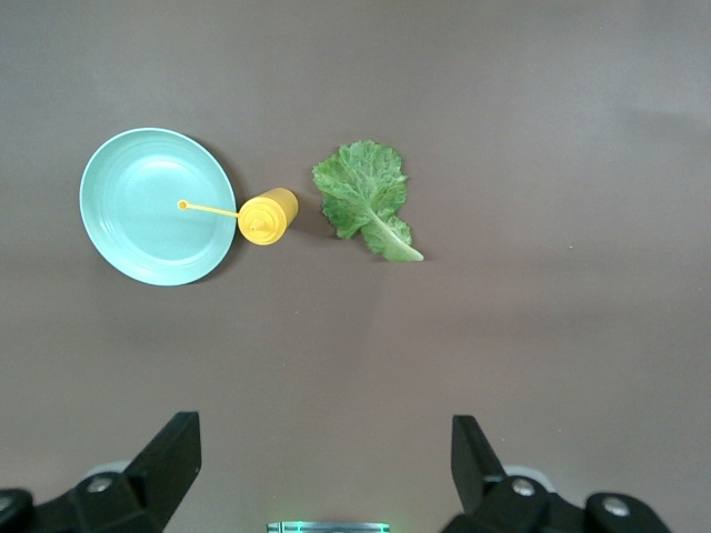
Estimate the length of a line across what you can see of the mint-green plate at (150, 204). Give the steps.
Real span ≈ 19.8 cm
Edge pixels: (157, 129), (157, 284)
Apparent span = 284 - 129 = 155 px
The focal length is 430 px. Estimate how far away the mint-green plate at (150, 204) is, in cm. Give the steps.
Depth = focal length × real span / apparent span = 430 × 19.8 / 155 = 54.9 cm
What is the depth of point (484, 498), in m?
0.109
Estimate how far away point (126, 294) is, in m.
0.593
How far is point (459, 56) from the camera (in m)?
0.517
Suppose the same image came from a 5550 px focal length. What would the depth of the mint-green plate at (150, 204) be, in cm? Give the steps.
Depth = focal length × real span / apparent span = 5550 × 19.8 / 155 = 709.0 cm
